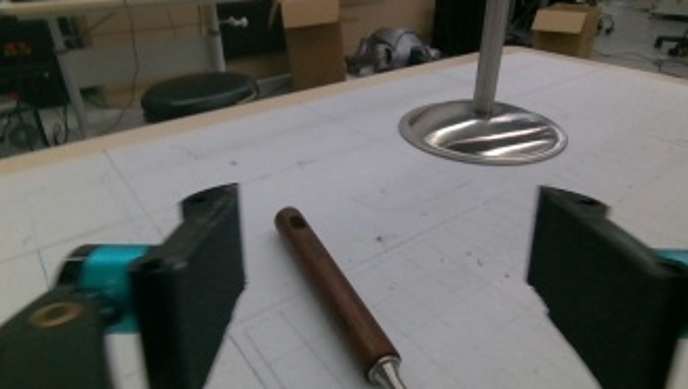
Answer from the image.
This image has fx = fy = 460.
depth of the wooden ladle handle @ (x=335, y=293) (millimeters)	211
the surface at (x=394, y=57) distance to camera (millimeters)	2513
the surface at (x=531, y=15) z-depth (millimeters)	3506
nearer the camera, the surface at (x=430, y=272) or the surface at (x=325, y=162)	surface at (x=430, y=272)
